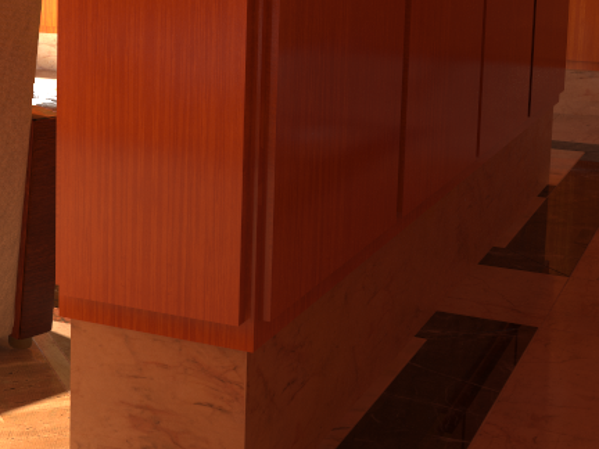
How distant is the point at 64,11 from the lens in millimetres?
2014

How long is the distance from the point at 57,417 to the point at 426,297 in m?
1.09

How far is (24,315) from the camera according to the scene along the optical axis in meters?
2.84

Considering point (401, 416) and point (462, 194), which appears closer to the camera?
point (401, 416)

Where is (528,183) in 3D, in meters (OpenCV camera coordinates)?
(0.82, -0.15, 4.58)

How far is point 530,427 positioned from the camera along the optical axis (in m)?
2.66

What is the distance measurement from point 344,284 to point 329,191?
337 mm

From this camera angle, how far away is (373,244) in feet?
8.76

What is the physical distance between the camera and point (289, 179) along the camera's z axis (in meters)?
2.06

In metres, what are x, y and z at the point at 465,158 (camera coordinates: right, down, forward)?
(0.44, -0.18, 3.34)

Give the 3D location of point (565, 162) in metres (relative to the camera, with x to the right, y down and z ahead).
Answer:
(1.13, -0.27, 5.44)

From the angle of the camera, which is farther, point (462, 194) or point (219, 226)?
point (462, 194)

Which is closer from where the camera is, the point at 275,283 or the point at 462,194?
the point at 275,283

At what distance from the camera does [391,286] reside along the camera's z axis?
115 inches

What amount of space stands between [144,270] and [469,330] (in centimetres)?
136

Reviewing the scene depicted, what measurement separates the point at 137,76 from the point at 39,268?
967mm

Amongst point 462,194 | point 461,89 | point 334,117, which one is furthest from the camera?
point 462,194

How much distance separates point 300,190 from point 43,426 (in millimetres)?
797

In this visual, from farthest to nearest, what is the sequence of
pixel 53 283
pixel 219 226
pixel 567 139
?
pixel 567 139, pixel 53 283, pixel 219 226

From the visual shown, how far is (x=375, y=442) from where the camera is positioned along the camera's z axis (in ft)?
8.33

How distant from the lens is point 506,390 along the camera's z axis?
9.37 feet

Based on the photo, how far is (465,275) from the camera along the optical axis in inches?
145

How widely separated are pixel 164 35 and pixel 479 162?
1.82 meters
